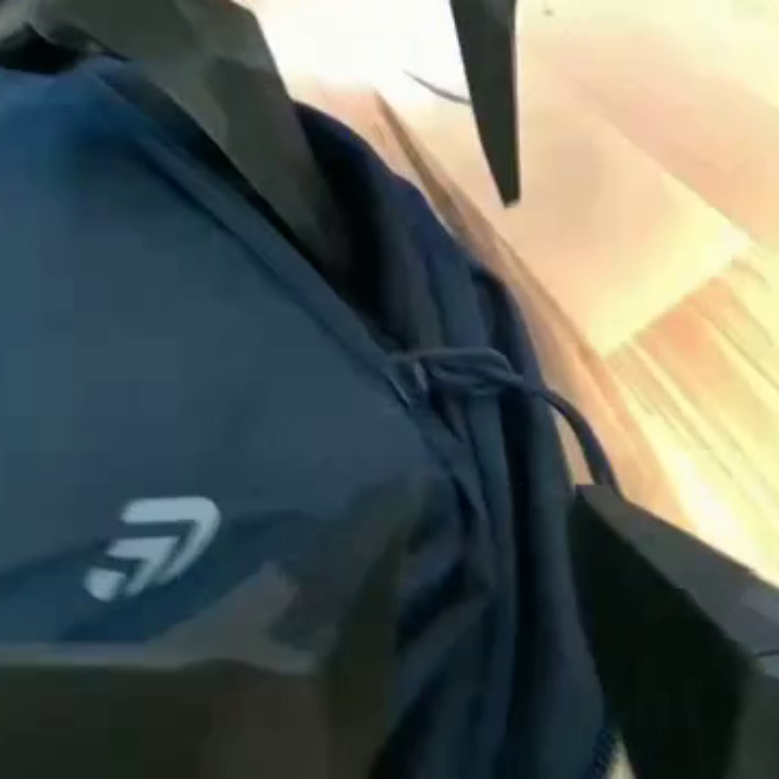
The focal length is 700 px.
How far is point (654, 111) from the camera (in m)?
0.214
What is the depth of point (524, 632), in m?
0.147
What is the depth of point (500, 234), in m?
0.225
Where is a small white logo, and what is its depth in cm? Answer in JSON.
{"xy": [163, 552], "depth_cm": 15.2}
